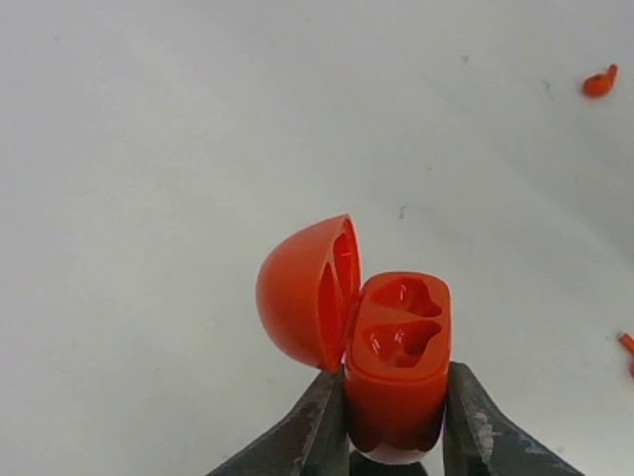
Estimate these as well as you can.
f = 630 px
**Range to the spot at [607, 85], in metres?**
0.400 m.

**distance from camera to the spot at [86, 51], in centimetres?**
43.1 cm.

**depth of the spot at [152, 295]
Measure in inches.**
13.9 in.

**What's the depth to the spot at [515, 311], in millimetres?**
339 mm.

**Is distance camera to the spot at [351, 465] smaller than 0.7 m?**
Yes.

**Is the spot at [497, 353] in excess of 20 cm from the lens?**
Yes.

